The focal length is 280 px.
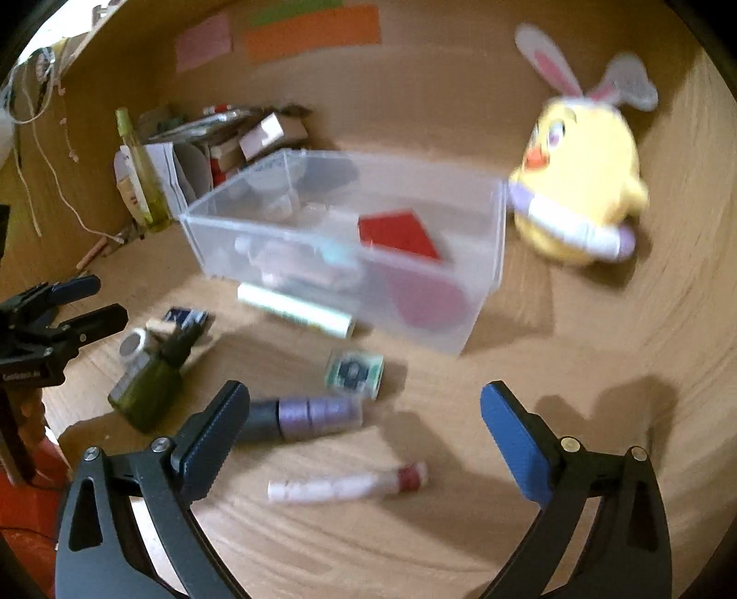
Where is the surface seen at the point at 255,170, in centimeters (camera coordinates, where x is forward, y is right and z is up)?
(27.1, -11.8, 14.8)

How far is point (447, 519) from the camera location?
116mm

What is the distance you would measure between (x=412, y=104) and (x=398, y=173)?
0.132m

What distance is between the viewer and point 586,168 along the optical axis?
163mm

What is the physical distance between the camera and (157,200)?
13.33 inches

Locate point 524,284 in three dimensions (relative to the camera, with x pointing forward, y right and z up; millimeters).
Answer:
(236, 150, 20)

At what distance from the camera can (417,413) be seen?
0.535ft

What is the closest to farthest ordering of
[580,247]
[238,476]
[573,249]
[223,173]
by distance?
[238,476] < [580,247] < [573,249] < [223,173]

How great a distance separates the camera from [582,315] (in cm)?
20.4

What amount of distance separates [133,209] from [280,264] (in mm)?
375

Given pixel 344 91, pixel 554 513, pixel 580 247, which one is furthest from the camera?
pixel 344 91

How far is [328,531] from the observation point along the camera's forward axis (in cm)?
11.5

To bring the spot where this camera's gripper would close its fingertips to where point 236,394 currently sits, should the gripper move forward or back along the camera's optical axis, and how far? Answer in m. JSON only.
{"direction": "back", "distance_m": 0.036}

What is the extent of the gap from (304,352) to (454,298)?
0.111m

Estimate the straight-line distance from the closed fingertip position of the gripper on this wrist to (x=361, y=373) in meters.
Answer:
0.042

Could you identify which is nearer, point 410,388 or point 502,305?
point 410,388

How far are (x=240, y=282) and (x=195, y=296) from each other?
0.052 metres

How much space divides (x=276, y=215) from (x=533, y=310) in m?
0.295

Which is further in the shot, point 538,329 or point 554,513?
point 538,329

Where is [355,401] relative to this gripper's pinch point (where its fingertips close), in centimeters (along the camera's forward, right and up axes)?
(2.7, -0.6, -1.8)

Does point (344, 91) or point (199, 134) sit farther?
point (344, 91)

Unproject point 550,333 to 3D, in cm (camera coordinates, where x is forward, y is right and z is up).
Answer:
(19.5, 15.2, -2.3)

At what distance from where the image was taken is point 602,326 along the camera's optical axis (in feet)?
0.634

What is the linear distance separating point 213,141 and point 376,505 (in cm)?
42.9

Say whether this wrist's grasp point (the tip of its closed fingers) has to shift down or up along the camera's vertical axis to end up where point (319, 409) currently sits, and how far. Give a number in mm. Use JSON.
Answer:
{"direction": "down", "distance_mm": 21}

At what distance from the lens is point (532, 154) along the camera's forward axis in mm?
215

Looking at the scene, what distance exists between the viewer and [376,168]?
274 millimetres
